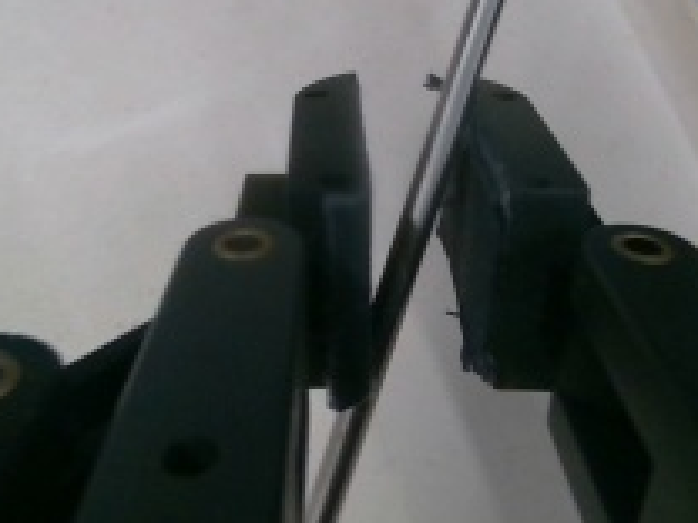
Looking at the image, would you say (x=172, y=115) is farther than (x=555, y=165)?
Yes

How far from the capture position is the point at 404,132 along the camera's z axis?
0.153 m

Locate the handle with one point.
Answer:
(431,172)

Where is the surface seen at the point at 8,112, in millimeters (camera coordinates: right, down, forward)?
(-75, -33, 158)

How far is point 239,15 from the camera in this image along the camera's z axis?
159 millimetres

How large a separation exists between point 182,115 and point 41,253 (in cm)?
4.2

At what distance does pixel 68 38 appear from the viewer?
0.160 meters

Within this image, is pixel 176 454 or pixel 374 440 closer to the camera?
pixel 176 454

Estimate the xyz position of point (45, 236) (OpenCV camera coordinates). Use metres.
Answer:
(-0.064, -0.006, 0.154)

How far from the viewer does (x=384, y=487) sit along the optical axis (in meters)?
0.143

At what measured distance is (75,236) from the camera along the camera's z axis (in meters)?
0.153

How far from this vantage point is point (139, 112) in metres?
0.157

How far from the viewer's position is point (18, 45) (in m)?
0.161

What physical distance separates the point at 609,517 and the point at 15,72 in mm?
149

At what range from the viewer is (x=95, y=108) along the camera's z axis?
158mm

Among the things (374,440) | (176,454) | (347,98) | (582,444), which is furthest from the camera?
(374,440)

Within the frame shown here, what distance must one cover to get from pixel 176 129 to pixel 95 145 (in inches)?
0.71

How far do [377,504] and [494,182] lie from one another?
0.082m
